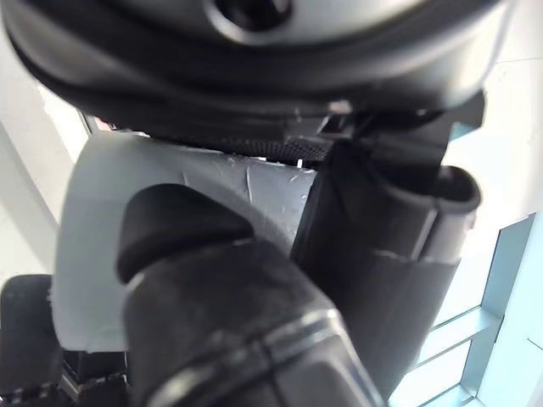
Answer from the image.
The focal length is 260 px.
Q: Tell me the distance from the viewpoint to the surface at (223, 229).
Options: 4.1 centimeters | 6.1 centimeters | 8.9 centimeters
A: 6.1 centimeters
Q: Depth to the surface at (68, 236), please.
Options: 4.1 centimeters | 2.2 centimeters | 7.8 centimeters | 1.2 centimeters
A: 7.8 centimeters
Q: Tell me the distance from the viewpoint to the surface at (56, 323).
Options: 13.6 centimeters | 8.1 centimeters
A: 8.1 centimeters
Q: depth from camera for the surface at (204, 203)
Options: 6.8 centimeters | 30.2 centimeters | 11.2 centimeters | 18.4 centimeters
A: 6.8 centimeters
